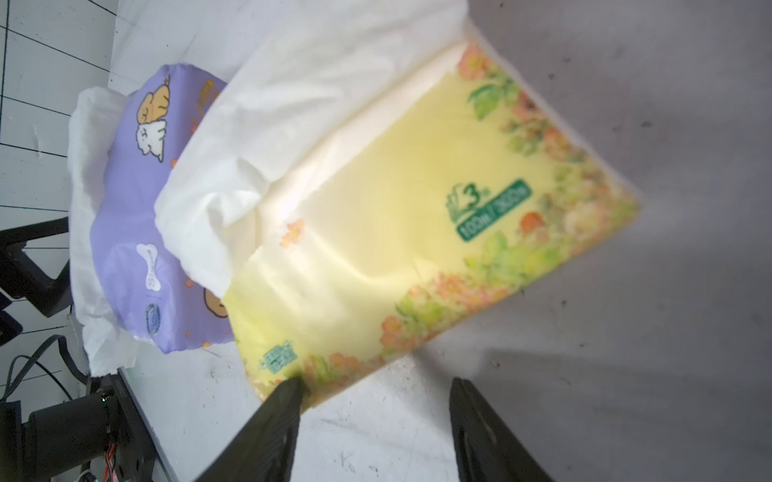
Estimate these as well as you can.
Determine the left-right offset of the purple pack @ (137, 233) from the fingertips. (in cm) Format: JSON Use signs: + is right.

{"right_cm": -11.7}

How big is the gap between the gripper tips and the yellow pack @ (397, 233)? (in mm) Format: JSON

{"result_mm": 57}

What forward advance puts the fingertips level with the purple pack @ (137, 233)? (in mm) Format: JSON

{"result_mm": 54}

